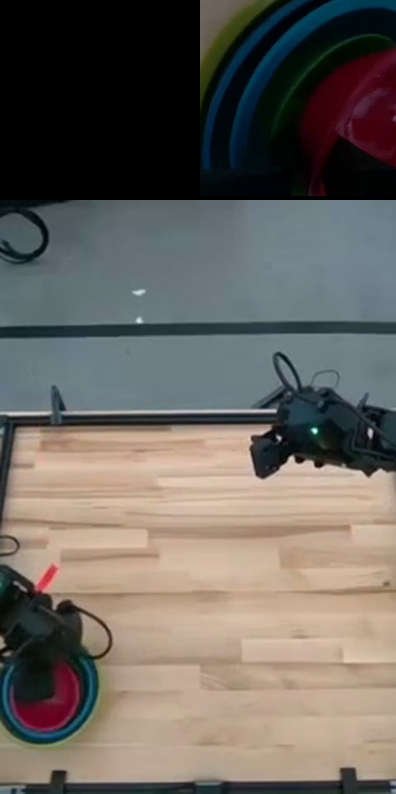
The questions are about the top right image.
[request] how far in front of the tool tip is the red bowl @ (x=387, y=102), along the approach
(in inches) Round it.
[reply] about 1 in
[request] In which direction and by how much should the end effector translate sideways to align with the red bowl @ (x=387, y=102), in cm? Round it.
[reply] right 6 cm
